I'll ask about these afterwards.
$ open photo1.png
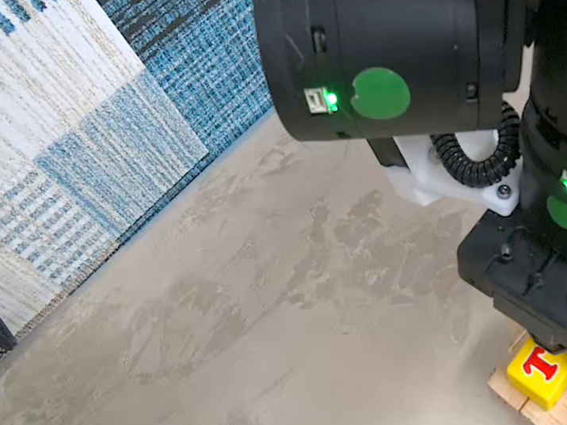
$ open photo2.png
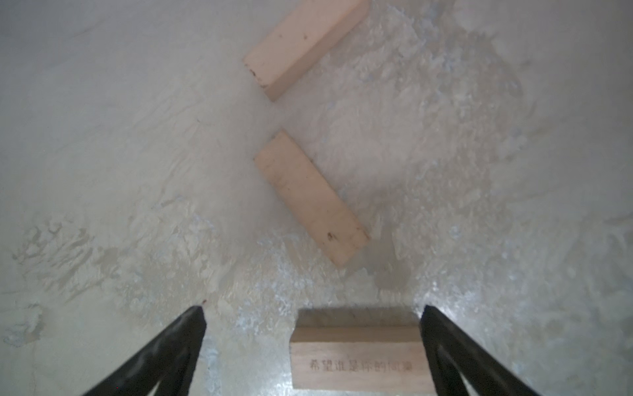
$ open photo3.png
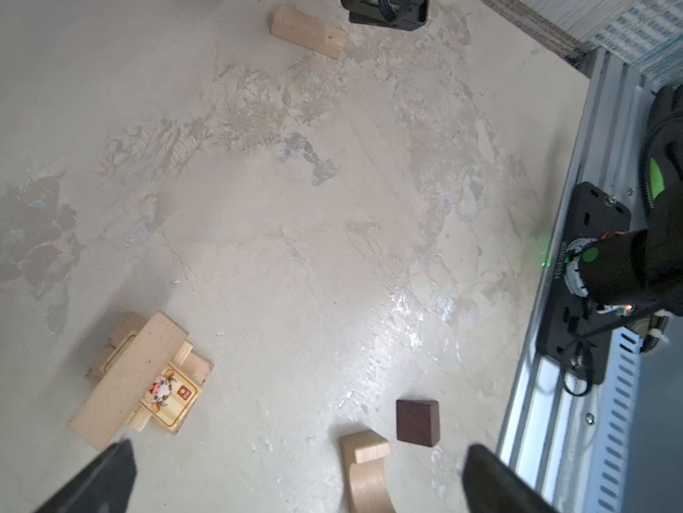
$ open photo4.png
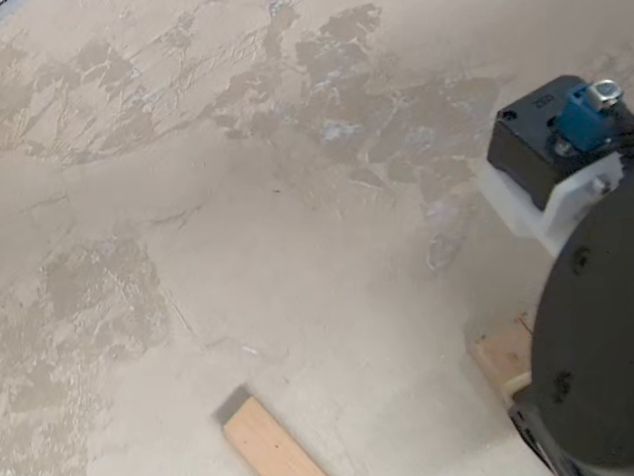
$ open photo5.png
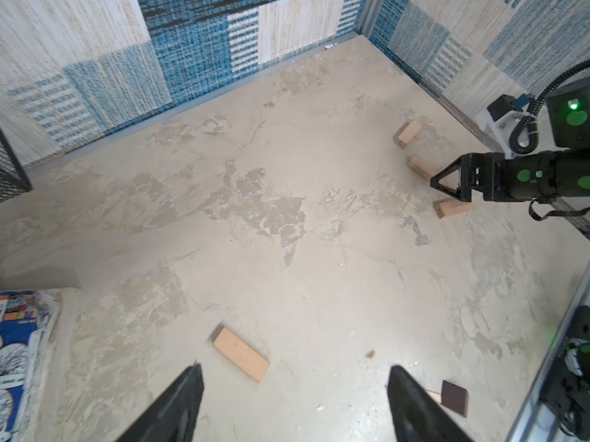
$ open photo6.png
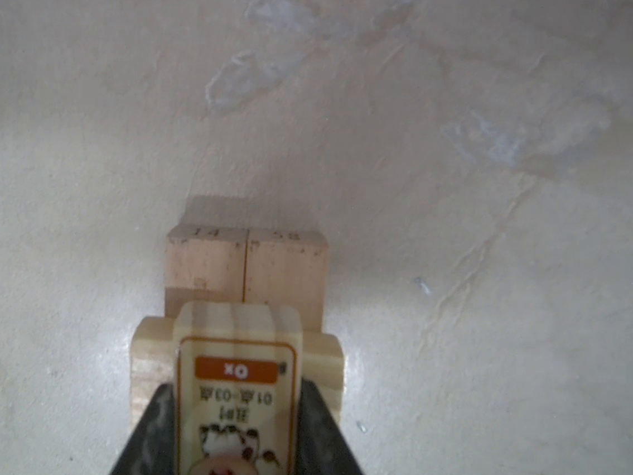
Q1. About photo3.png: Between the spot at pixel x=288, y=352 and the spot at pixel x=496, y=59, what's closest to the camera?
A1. The spot at pixel x=288, y=352

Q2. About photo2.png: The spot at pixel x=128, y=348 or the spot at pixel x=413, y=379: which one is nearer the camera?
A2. The spot at pixel x=413, y=379

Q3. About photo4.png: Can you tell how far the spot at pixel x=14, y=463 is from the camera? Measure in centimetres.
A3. 34.5 cm

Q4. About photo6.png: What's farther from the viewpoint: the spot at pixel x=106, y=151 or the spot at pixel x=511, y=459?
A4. The spot at pixel x=511, y=459

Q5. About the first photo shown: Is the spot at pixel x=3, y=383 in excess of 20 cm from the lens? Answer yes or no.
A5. Yes

